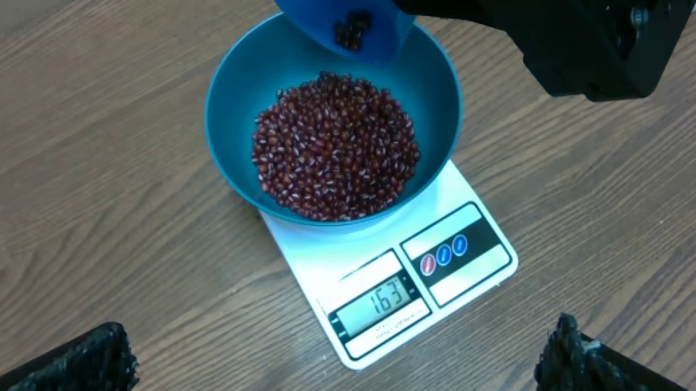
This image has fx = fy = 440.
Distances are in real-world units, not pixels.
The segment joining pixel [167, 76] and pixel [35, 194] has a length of 15.9 cm.
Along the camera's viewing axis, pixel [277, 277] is 34.5 cm out.
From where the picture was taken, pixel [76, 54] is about 43.6 cm away.
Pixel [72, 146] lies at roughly 39.8 cm from the camera.
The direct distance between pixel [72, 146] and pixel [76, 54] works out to 10.8 cm.
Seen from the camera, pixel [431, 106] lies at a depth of 32.0 cm.
